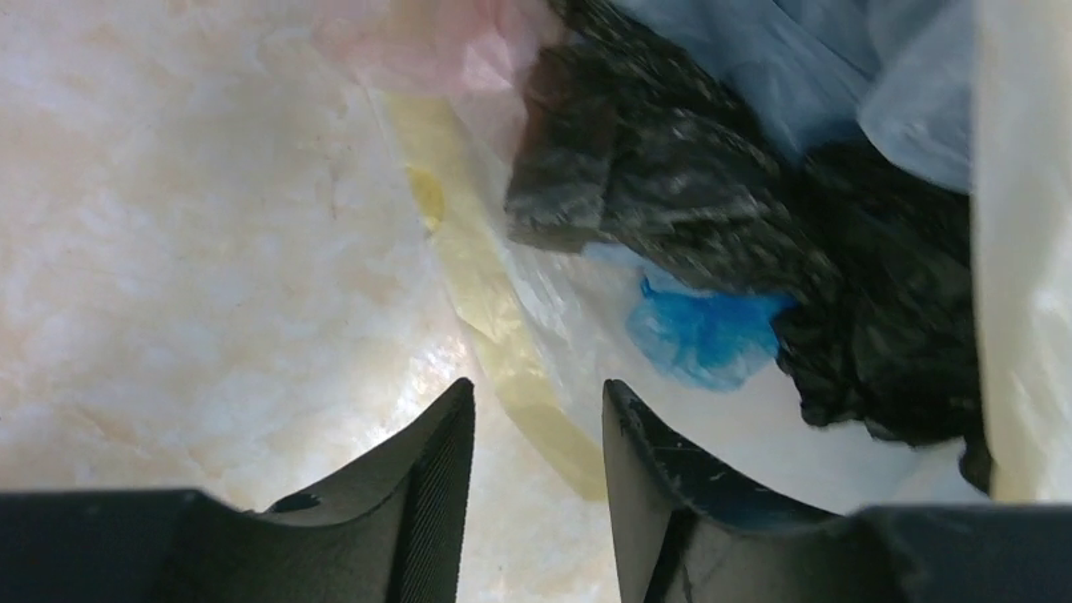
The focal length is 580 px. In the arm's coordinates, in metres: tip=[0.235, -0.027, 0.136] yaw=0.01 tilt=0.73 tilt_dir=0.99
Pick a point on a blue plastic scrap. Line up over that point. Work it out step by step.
Blue plastic scrap: at (704, 333)
Spot straight below the gripper: (416, 293)
Gap right in the picture ≈ 0.135 m
Gap up in the picture ≈ -0.027 m
Picture right, in the arm's axes = (cos(yaw), sin(yaw)) = (cos(0.01), sin(0.01)) = (1.000, 0.010)
Picture up, in the arm's axes = (-sin(yaw), cos(yaw)) = (-0.010, 1.000)
Move = gap right × picture right + gap up × picture up = 0.135 × (1.000, 0.010) + (-0.027) × (-0.010, 1.000) = (0.135, -0.026) m
Target = tip + move = (0.235, -0.027) + (0.135, -0.026) = (0.370, -0.053) m
Length of the move = √(0.135² + (-0.026)²) = 0.137 m
Lined up already (within 0.02 m)? 0.137 ≥ 0.02, so no
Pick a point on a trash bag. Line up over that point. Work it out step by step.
Trash bag: at (710, 226)
Spot straight below the gripper: (416, 293)
Gap right in the picture ≈ 0.085 m
Gap up in the picture ≈ 0.034 m
Picture right, in the arm's axes = (cos(yaw), sin(yaw)) = (cos(0.01), sin(0.01)) = (1.000, 0.010)
Picture up, in the arm's axes = (-sin(yaw), cos(yaw)) = (-0.010, 1.000)
Move = gap right × picture right + gap up × picture up = 0.085 × (1.000, 0.010) + 0.034 × (-0.010, 1.000) = (0.085, 0.035) m
Target = tip + move = (0.235, -0.027) + (0.085, 0.035) = (0.320, 0.008) m
Length of the move = √(0.085² + 0.035²) = 0.092 m
Lined up already (within 0.02 m)? 0.092 ≥ 0.02, so no
